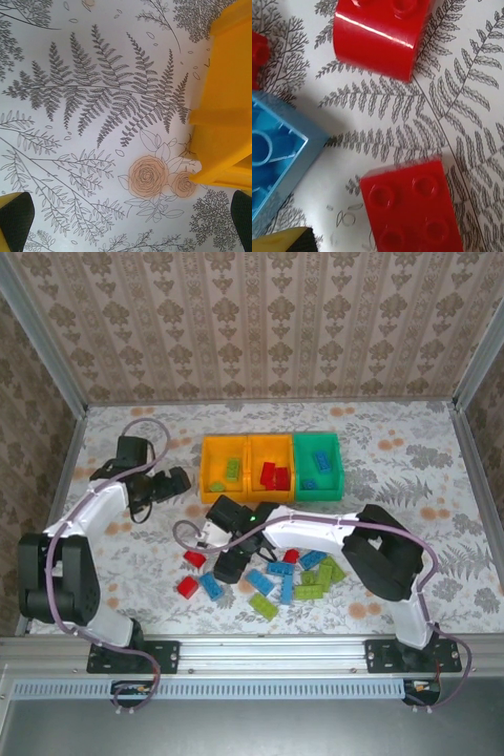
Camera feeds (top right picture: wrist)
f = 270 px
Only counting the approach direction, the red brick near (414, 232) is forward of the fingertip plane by 0.6 centimetres.
